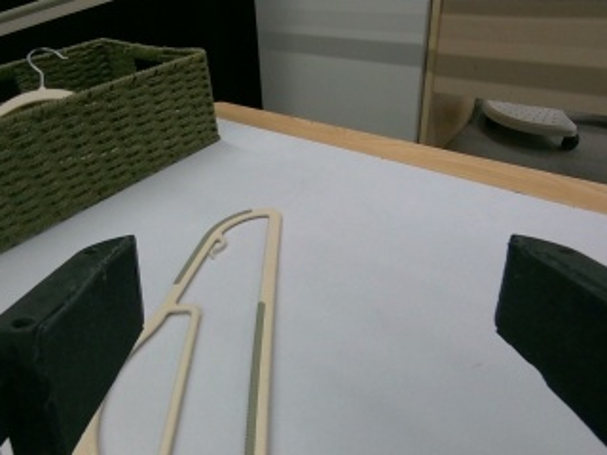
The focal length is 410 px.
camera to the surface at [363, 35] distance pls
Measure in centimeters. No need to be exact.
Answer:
around 148 cm
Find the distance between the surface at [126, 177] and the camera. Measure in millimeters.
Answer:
around 474 mm
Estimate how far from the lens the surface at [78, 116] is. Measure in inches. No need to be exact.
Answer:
around 16 in
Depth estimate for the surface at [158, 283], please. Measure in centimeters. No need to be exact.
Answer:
around 35 cm
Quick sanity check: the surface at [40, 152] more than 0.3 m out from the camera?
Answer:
yes
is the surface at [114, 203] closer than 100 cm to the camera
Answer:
yes
